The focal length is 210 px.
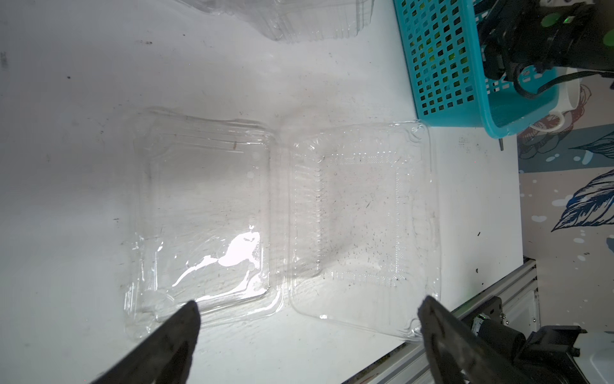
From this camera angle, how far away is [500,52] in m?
0.278

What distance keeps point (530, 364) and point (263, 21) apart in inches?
21.77

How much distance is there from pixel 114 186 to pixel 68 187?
2.6 centimetres

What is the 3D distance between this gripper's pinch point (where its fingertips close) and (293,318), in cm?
17.3

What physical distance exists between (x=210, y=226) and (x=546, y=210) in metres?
0.771

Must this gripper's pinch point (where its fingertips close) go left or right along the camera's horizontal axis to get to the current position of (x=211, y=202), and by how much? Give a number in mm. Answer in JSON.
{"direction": "left", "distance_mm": 90}

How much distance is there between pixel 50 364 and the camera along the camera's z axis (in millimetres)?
154

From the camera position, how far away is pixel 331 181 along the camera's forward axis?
0.269 m

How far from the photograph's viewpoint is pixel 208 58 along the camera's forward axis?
20.5 centimetres

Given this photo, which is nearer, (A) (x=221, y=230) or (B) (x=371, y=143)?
(A) (x=221, y=230)

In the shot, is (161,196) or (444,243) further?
(444,243)

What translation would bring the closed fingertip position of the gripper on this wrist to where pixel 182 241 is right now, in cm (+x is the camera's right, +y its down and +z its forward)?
(-11.1, -0.6, 9.8)

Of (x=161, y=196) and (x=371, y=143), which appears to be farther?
(x=371, y=143)

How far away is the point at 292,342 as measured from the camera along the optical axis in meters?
0.243

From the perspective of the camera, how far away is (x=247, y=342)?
220 mm

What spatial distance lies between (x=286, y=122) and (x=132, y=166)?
0.147 m

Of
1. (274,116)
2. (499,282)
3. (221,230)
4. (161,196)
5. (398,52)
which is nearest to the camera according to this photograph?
(161,196)

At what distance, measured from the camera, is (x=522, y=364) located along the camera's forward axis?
31.8 centimetres

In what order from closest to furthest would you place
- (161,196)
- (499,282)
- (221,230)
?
(161,196) → (221,230) → (499,282)

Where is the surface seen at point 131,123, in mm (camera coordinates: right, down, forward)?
(-143, -50, 177)

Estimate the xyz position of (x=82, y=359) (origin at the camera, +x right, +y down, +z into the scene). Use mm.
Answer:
(-169, 121, 162)

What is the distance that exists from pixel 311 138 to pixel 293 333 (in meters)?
0.211

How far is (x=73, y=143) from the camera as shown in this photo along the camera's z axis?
0.161 m

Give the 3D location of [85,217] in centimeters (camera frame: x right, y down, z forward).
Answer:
(-16.7, 2.1, 16.2)

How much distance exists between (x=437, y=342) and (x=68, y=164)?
25.0 centimetres

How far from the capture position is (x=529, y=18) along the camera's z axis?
255mm

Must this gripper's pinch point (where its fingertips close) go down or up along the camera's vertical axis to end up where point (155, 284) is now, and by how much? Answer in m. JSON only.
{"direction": "down", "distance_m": 0.026}
